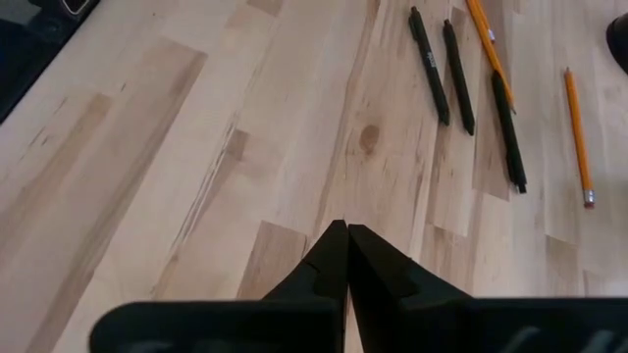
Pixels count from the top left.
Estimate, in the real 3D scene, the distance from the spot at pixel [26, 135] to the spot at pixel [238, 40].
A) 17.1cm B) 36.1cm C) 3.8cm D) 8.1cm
A) 17.1cm
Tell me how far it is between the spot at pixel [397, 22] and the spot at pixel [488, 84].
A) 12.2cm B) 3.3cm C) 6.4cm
A) 12.2cm
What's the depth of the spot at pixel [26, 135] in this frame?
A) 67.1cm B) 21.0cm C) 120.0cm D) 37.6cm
B) 21.0cm
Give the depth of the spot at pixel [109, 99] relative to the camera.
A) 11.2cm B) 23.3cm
B) 23.3cm
